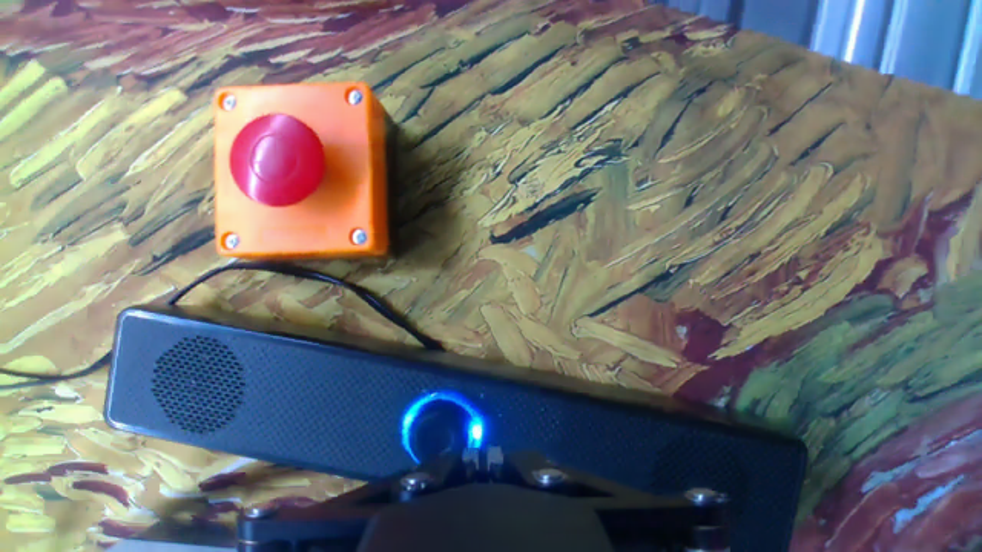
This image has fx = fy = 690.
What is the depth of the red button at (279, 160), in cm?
28.6
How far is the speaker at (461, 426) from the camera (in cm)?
31.2
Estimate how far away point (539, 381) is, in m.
0.324
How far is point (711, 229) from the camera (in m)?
0.367
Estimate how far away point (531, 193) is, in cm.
37.3
